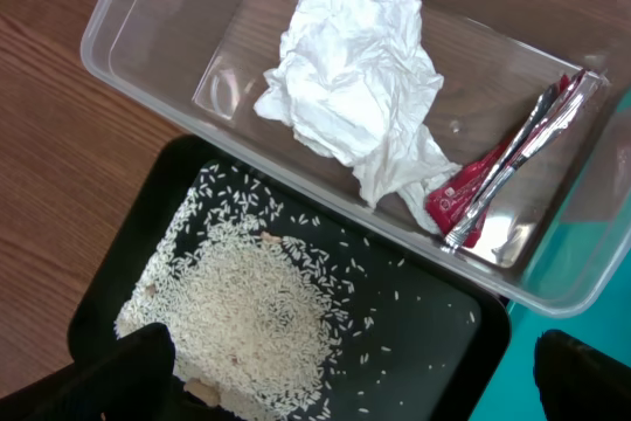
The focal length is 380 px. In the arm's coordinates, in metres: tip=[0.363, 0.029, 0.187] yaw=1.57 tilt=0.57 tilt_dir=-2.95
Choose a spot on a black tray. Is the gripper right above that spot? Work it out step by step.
Black tray: pixel (423, 328)
Going straight down, the gripper lands at: (384, 282)
Error right in the picture ≈ 0.029 m
Error up in the picture ≈ -0.033 m
Picture right, in the arm's axes = (cos(yaw), sin(yaw)) = (cos(1.57), sin(1.57)) = (0.001, 1.000)
Picture up, in the arm's axes = (-sin(yaw), cos(yaw)) = (-1.000, 0.001)
Move = error right × picture right + error up × picture up = 0.029 × (0.001, 1.000) + (-0.033) × (-1.000, 0.001) = (0.033, 0.029) m
Goal = tip + move = (0.363, 0.029) + (0.033, 0.029) = (0.396, 0.058) m
Distance to move = √(0.033² + 0.029²) = 0.044 m
Lined up (within 0.02 m)? 0.044 ≥ 0.02, so no
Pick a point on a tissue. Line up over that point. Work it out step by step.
Tissue: pixel (356, 82)
Going straight down, the gripper lands at: (384, 282)
Error right in the picture ≈ -0.019 m
Error up in the picture ≈ 0.141 m
Picture right, in the arm's axes = (cos(yaw), sin(yaw)) = (cos(1.57), sin(1.57)) = (0.001, 1.000)
Picture up, in the arm's axes = (-sin(yaw), cos(yaw)) = (-1.000, 0.001)
Move = error right × picture right + error up × picture up = -0.019 × (0.001, 1.000) + 0.141 × (-1.000, 0.001) = (-0.141, -0.019) m
Goal = tip + move = (0.363, 0.029) + (-0.141, -0.019) = (0.222, 0.010) m
Distance to move = √((-0.141)² + (-0.019)²) = 0.142 m
Lined up before the move (within 0.02 m)? 0.142 ≥ 0.02, so no
